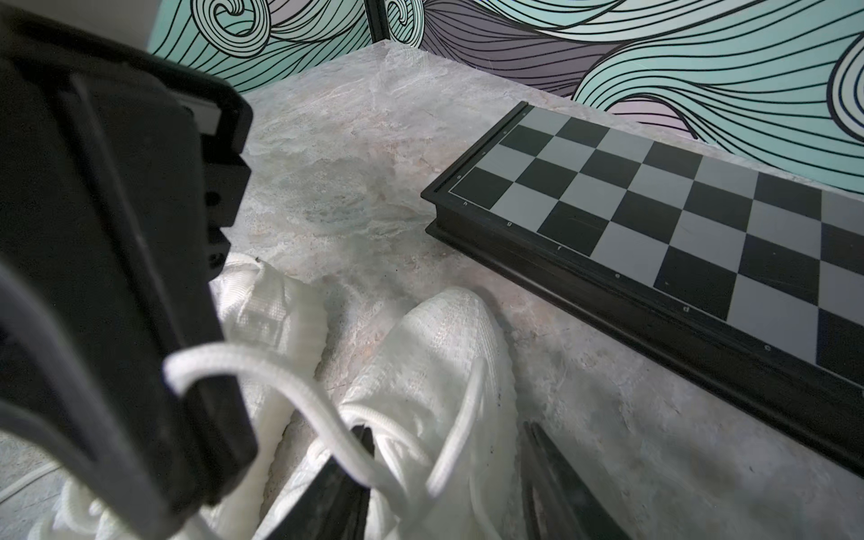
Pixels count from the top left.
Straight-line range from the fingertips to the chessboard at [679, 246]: 18.2 cm.
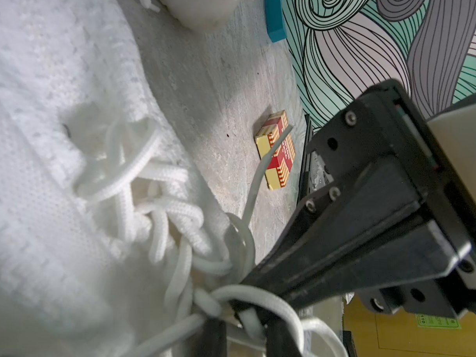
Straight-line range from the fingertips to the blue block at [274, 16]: 43.6 cm.
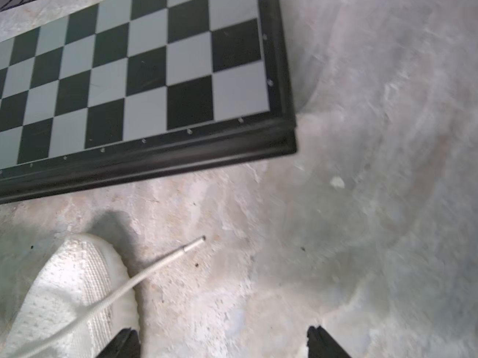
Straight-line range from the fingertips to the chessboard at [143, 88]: 17.0 cm.
